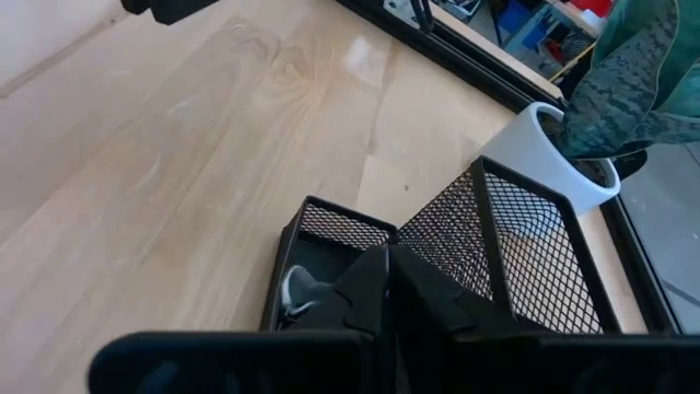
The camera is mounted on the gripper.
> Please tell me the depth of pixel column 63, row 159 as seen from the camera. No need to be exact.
15 centimetres
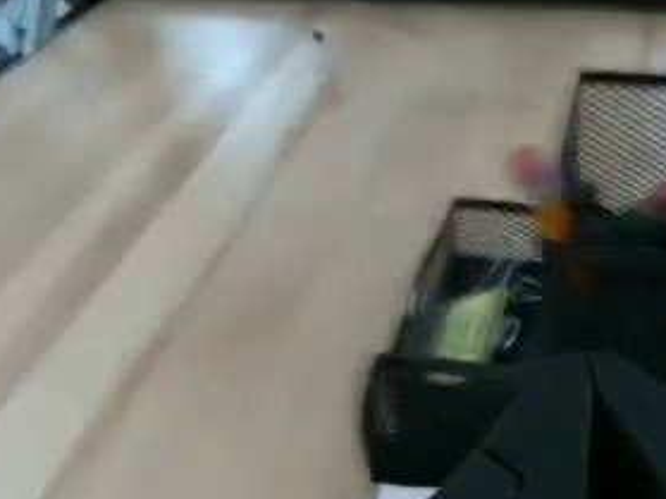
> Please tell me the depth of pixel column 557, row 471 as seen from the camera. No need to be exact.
7 centimetres
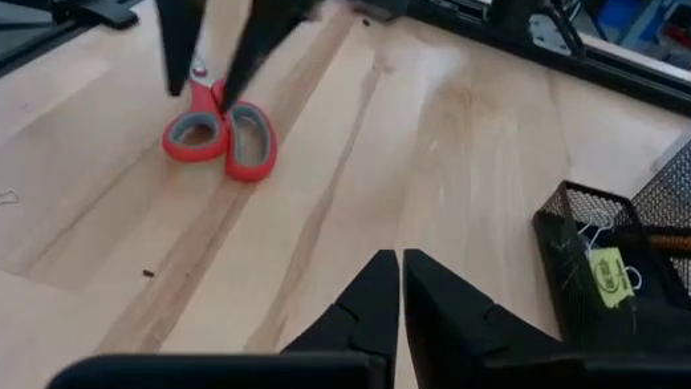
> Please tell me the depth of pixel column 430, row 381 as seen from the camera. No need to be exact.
8 centimetres
